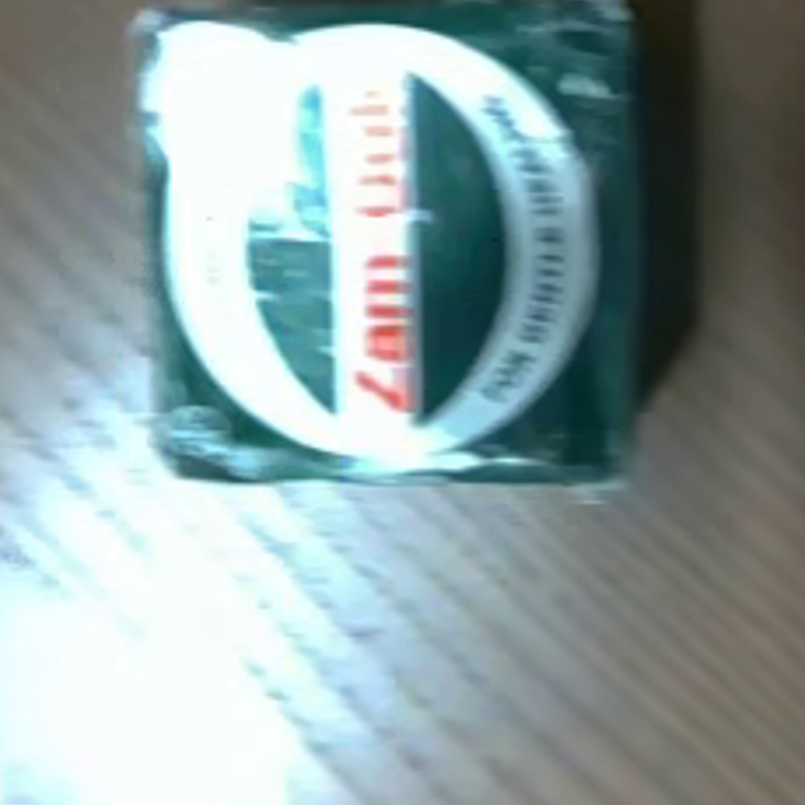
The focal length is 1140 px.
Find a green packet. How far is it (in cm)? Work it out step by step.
Location: (386, 141)
Edge pixels: (156, 256), (634, 232)
Span in the image = √((634 - 156)² + (256 - 232)²) = 479 px
Real span ≈ 6.2 cm
Distance from the camera = focal length × real span / span in the image = 1140 × 6.2 / 479 = 14.8 cm
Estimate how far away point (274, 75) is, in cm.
14.3
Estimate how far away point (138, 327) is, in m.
0.175
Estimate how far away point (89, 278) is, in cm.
17.5
